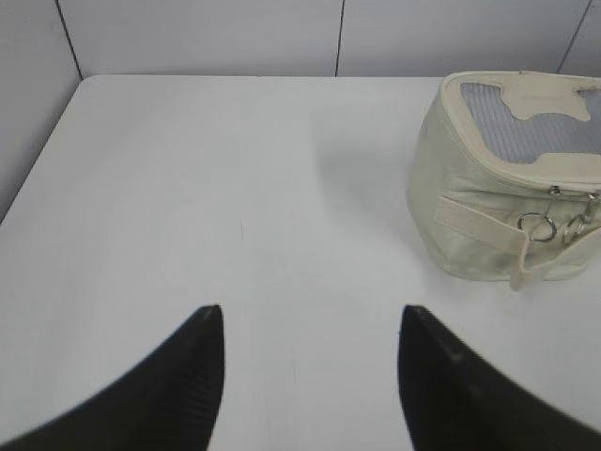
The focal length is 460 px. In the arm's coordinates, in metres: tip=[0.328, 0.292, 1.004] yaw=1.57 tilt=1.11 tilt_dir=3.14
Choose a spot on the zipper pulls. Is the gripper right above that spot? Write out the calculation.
Zipper pulls: pixel (554, 226)
Going straight down, the gripper lands: below the image
Error right in the image ≈ 0.200 m
Error up in the image ≈ 0.188 m
Image right, in the arm's axes = (cos(yaw), sin(yaw)) = (cos(1.57), sin(1.57)) = (0.001, 1.000)
Image up, in the arm's axes = (-sin(yaw), cos(yaw)) = (-1.000, 0.001)
Move = error right * image right + error up * image up = 0.200 * (0.001, 1.000) + 0.188 * (-1.000, 0.001) = (-0.188, 0.200) m
Target = tip + move = (0.328, 0.292) + (-0.188, 0.200) = (0.140, 0.492) m
Distance to move = sqrt((-0.188)^2 + 0.200^2) = 0.274 m
Lined up (within 0.02 m)? 0.274 >= 0.02, so no
